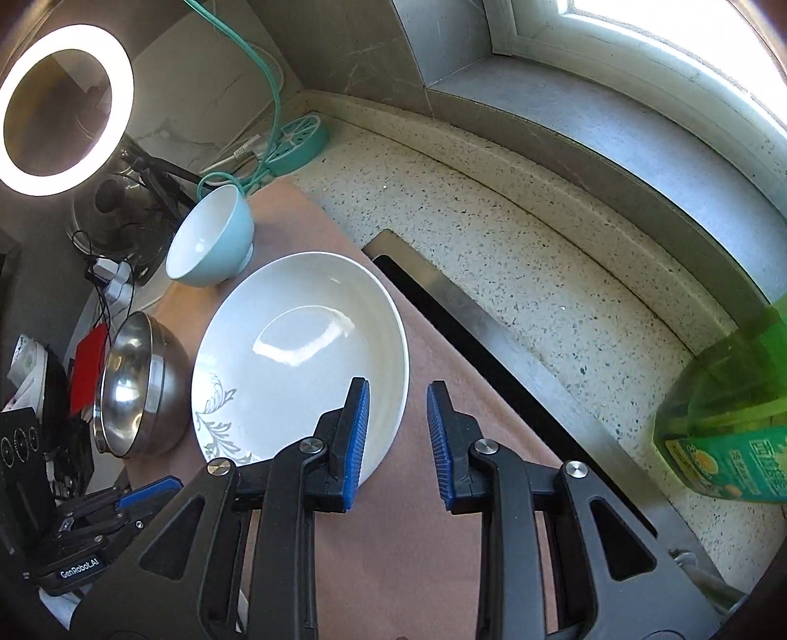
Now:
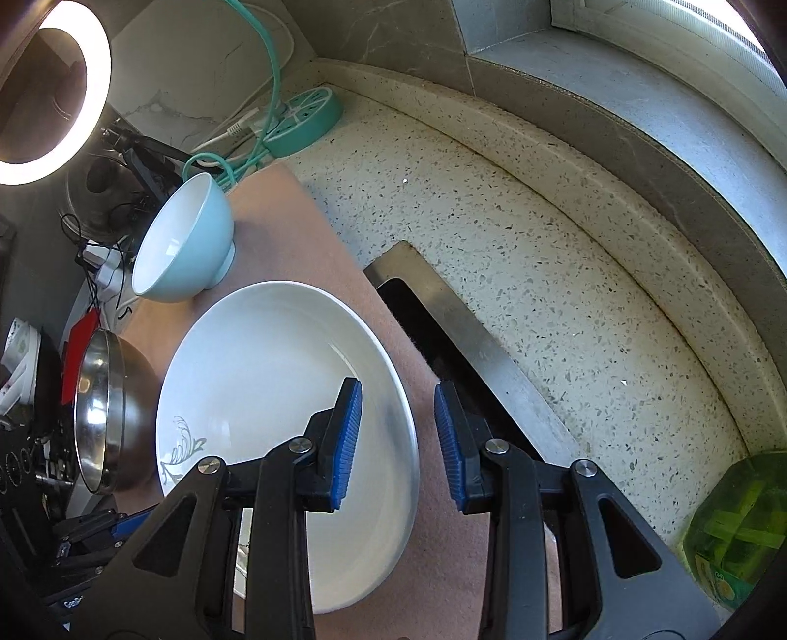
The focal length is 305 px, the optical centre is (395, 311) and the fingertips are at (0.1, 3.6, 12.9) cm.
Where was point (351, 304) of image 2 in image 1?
[363, 265]
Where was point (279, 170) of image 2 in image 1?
[285, 184]
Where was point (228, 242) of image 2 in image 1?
[250, 239]
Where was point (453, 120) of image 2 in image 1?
[419, 137]
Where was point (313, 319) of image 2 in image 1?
[331, 280]
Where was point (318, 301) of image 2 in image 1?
[337, 263]
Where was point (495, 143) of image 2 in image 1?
[450, 152]
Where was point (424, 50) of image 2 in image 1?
[395, 84]
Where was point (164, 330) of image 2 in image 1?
[190, 316]
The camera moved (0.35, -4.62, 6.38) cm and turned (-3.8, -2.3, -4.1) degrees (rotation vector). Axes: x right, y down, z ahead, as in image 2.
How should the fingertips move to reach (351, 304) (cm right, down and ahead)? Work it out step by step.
In image 1: (363, 265)
Lens distortion: small
Without the rotation = (363, 265) rotated by (3.8, 2.3, 4.1) degrees = (379, 243)
Parallax in y = 243 - 304 = -61 px
Pixels from centre = 243 - 311 = -68 px
Depth = (focal length * move down - pixels from centre * move ahead) / parallax = (305 * (-4.62) - (-68) * 6.38) / (-61) = (-1409.1 - (-433.84)) / (-61) = -975.26 / (-61) = 16.0 cm
Right of the camera = (x - centre x) * depth / focal length = (351 - 395) * 16.0 / 305 = -2.3 cm
Down from the camera = (y - centre y) * depth / focal length = (304 - 311) * 16.0 / 305 = -0.4 cm
Offset = (right, down, depth) - fingertips = (-2.3, -0.4, 16.0) - (0.1, 3.6, 12.9) = (-2.4, -4.0, 3.1) cm
Between the fingers? no
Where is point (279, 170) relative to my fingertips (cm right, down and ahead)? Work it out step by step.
In image 1: (285, 184)
Lens distortion: large, but it has little effect on this depth
Without the rotation = (285, 184) rotated by (3.8, 2.3, 4.1) degrees = (306, 154)
Parallax in x = 306 - 279 = 27 px
Pixels from centre = 306 - 395 = -89 px
Depth = (focal length * move right - pixels from centre * move ahead) / parallax = (305 * 0.35 - (-89) * 6.38) / 27 = (106.75 - (-567.82)) / 27 = 674.57 / 27 = 25.0 cm
Right of the camera ≈ -10.9 cm
Down from the camera ≈ -13.2 cm
Offset = (right, down, depth) - fingertips = (-10.9, -13.2, 25.0) - (0.1, 3.6, 12.9) = (-11.0, -16.8, 12.1) cm
Between the fingers? no
